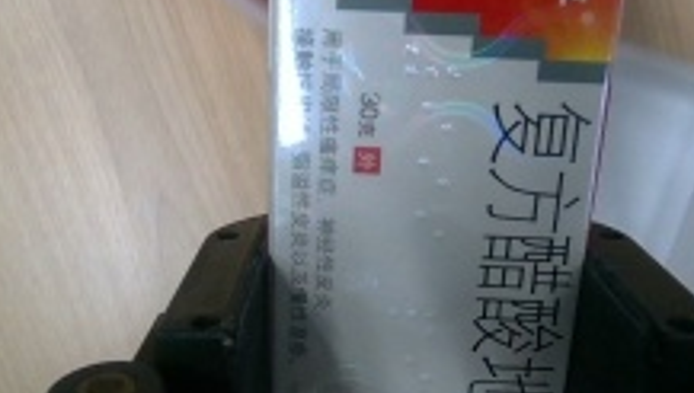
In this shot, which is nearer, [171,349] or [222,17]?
[171,349]

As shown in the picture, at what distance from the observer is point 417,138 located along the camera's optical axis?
0.086 meters

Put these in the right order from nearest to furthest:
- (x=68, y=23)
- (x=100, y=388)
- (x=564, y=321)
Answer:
(x=100, y=388), (x=564, y=321), (x=68, y=23)

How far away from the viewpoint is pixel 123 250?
0.243 metres

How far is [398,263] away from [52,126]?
0.603 feet

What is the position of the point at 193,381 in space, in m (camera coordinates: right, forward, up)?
(-0.016, 0.072, -0.020)

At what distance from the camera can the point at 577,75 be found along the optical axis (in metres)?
0.084

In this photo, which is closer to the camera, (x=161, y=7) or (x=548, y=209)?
(x=548, y=209)

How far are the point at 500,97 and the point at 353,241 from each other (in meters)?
0.025

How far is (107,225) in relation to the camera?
241mm

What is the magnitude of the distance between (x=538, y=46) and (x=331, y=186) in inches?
1.18

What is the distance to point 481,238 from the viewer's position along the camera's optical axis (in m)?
0.088

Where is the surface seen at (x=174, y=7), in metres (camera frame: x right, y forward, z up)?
(-0.057, 0.233, 0.062)

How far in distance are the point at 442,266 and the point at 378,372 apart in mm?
17

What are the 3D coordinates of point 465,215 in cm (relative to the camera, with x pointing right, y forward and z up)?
(1.5, 8.8, -0.3)

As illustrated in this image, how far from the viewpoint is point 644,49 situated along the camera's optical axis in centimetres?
24.5

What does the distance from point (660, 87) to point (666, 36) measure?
17 millimetres

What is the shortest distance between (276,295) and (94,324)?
0.178 m

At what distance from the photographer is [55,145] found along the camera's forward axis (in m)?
0.237

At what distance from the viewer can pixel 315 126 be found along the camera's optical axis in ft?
0.283

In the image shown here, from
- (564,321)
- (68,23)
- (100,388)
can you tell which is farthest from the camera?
(68,23)

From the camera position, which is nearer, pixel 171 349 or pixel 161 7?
pixel 171 349

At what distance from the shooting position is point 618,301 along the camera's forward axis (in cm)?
8.0
